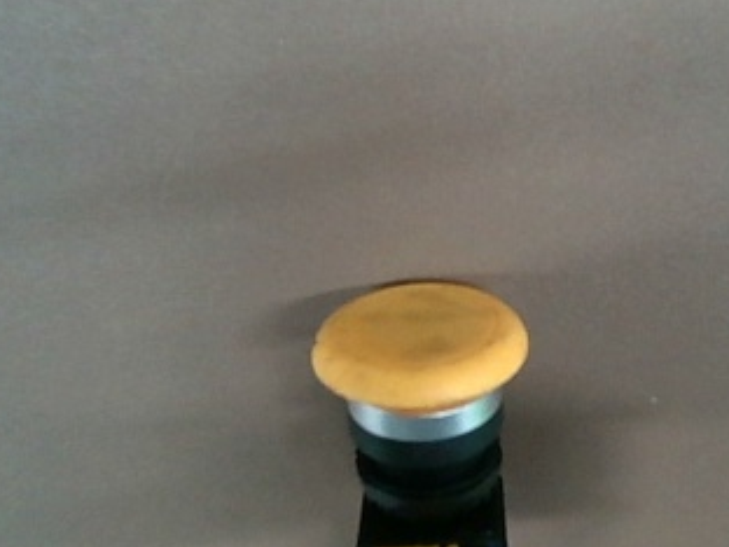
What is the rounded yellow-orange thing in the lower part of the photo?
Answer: It looks like a smooth, disc-shaped cap or pad on a silver ring and a black base, but its exact purpose isn't clear.
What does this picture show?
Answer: A yellow-orange rounded cap on a silver and black stem rises from the bottom edge in front of a plain greyish surface.
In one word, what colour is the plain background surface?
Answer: Grey
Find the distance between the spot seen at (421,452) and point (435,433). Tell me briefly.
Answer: I'd say 0.005 metres.
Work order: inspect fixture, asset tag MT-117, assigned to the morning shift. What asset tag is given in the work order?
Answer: The asset tag is MT-117.
